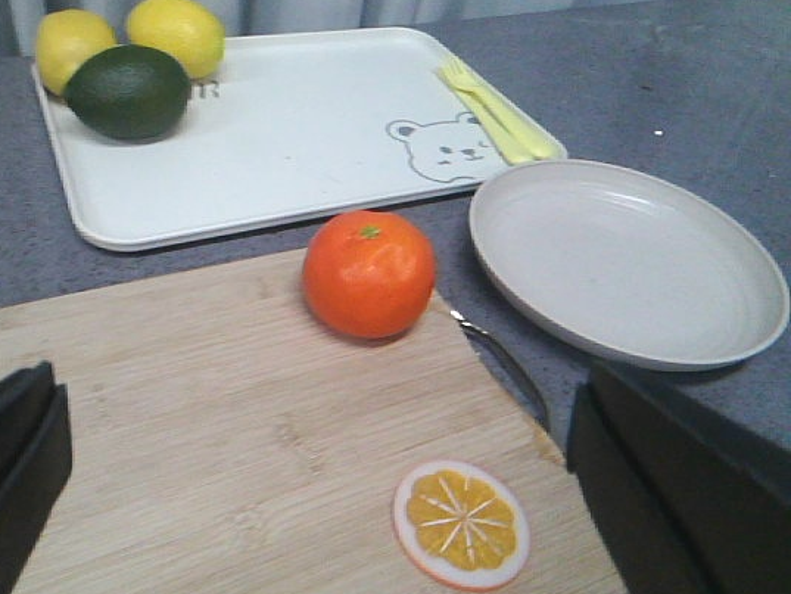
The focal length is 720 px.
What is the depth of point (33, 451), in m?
0.094
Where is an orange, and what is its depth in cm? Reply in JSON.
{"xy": [370, 270], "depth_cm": 36.2}
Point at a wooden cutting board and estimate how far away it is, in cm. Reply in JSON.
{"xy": [249, 439], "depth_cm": 33.2}
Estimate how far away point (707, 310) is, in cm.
45.8
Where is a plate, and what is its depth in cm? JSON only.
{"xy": [619, 260], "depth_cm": 48.9}
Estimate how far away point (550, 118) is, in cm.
65.0
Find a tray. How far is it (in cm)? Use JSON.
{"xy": [311, 126], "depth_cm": 58.3}
